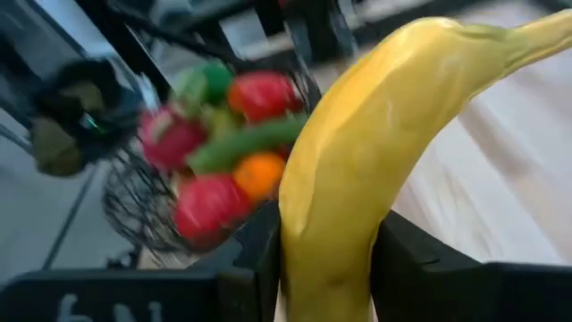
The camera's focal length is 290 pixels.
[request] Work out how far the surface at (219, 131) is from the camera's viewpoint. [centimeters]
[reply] 41.6
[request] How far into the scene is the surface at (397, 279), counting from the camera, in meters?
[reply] 0.071
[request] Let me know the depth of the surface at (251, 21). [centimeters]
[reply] 97.8
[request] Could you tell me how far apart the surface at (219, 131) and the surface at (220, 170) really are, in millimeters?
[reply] 80
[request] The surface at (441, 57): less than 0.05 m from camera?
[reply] no
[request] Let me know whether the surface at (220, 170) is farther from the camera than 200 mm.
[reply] yes
